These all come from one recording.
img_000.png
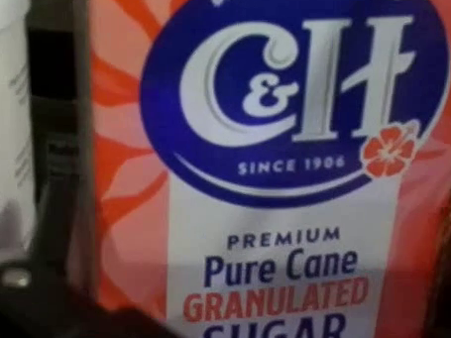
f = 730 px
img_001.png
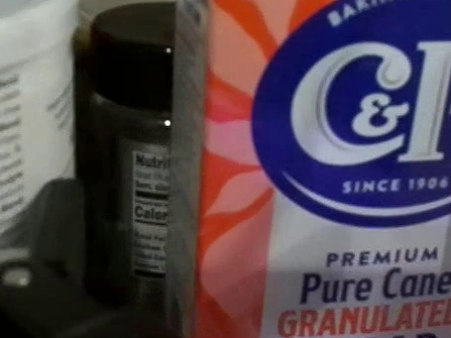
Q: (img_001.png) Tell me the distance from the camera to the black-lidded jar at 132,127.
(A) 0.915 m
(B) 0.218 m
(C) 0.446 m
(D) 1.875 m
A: (B) 0.218 m
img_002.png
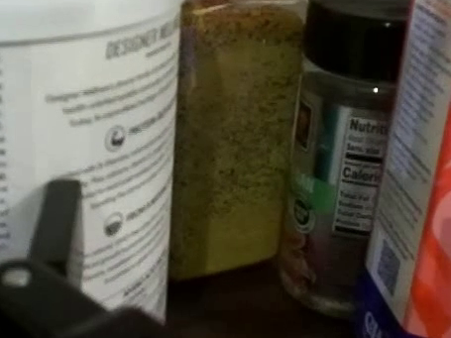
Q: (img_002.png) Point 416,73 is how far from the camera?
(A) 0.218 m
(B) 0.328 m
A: (A) 0.218 m
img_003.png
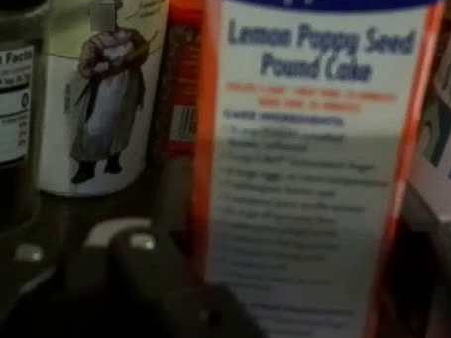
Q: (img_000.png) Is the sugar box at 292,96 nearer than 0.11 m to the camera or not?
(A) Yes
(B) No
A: (B) No
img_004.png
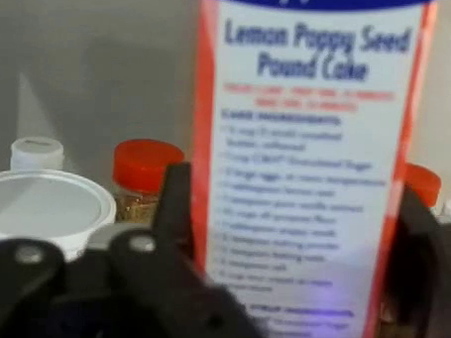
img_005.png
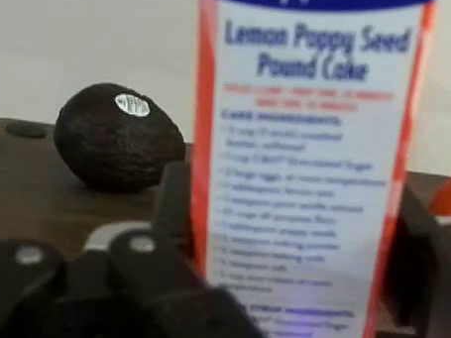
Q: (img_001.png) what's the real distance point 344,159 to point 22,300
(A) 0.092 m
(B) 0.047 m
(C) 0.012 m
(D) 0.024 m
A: (A) 0.092 m
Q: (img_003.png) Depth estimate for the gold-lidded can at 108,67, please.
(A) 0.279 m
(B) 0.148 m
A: (A) 0.279 m
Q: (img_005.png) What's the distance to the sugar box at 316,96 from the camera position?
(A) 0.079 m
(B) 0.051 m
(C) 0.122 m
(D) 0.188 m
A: (C) 0.122 m
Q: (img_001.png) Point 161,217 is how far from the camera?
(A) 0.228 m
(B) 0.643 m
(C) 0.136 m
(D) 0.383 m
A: (A) 0.228 m
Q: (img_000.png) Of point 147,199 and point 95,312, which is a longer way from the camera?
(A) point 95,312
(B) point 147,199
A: (B) point 147,199
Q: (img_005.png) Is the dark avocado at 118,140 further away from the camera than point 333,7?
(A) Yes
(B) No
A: (A) Yes
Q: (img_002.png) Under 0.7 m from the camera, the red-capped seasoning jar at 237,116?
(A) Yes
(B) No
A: (A) Yes
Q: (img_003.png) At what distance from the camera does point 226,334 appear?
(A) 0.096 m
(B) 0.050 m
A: (A) 0.096 m
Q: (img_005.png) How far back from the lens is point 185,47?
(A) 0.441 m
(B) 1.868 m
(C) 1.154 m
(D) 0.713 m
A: (D) 0.713 m
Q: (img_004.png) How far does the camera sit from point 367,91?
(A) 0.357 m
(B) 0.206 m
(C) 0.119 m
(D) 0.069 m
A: (C) 0.119 m
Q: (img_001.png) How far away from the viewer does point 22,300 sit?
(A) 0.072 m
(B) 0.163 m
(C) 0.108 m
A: (C) 0.108 m
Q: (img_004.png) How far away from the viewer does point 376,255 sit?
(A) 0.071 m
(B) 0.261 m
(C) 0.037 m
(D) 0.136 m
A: (D) 0.136 m
